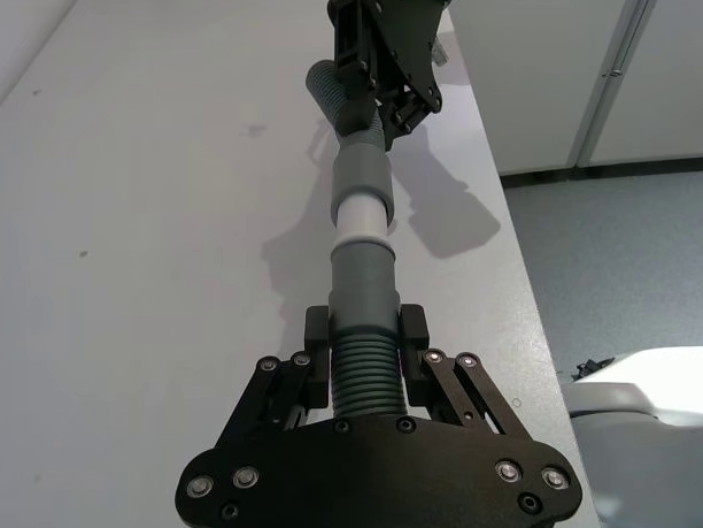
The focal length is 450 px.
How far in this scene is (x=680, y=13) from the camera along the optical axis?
0.92 meters

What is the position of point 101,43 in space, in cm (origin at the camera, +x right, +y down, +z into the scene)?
(-28.2, -24.9, 50.6)

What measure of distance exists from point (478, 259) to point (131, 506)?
242mm

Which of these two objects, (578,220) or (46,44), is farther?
(578,220)

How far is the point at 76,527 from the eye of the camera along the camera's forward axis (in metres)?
0.20

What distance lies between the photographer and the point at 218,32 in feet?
1.64

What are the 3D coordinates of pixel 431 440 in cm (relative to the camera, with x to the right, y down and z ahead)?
(2.0, 4.5, 11.4)

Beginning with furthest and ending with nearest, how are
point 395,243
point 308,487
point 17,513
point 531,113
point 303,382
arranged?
1. point 531,113
2. point 395,243
3. point 17,513
4. point 303,382
5. point 308,487

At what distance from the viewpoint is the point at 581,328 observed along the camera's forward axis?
998 mm

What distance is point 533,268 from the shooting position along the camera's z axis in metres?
1.11

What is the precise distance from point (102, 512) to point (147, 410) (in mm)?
51

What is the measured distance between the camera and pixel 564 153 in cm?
118.1

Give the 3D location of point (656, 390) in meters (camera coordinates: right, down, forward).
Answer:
(0.283, 0.118, 0.416)

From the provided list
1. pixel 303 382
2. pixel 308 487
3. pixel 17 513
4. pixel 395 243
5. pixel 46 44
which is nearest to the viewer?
pixel 308 487

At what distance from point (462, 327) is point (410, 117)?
5.06 inches

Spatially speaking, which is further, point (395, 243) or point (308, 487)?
point (395, 243)

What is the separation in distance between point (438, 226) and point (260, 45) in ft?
0.98

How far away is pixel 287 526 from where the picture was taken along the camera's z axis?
95mm

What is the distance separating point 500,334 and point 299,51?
1.162ft

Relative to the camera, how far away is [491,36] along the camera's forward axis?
3.101 ft

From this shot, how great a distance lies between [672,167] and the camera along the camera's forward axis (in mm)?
1272

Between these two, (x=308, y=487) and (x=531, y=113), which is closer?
(x=308, y=487)

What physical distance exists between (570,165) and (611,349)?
0.51 meters
